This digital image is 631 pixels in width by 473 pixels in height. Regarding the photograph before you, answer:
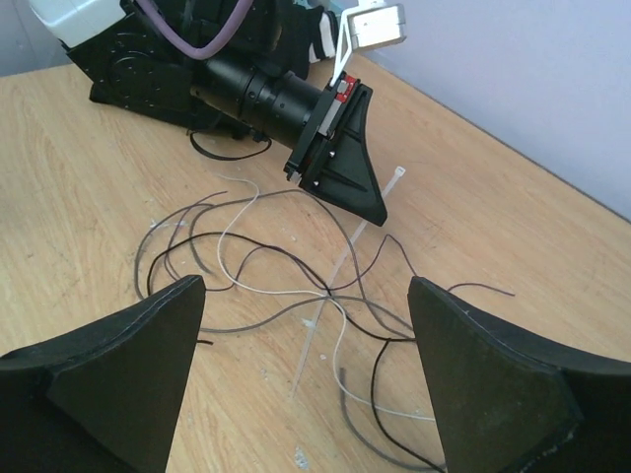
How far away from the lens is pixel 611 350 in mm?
393

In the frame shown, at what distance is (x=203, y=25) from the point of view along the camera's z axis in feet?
0.928

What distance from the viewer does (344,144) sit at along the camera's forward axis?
0.329m

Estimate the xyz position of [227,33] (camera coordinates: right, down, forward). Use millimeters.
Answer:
(-64, -147, 273)

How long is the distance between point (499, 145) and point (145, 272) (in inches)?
21.49

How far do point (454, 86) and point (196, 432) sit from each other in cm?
66.5

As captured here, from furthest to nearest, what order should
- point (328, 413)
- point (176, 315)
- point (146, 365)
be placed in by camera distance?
point (328, 413), point (176, 315), point (146, 365)

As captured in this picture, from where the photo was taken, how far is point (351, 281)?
41.1 centimetres

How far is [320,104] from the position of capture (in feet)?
0.987

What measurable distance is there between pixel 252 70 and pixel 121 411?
28.4 cm

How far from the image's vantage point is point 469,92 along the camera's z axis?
0.668 meters

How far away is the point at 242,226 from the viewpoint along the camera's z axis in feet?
1.445

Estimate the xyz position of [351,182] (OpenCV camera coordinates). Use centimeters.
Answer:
(2.9, -4.9, 34.0)

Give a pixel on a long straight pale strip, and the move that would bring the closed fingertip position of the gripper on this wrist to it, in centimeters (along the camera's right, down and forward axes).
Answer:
(306, 348), offset (-0.5, 8.2, 20.6)

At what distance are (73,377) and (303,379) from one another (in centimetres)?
28.9

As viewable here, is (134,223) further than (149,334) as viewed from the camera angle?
Yes

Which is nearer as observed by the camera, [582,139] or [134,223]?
[134,223]

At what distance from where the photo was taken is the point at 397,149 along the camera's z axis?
0.574 m
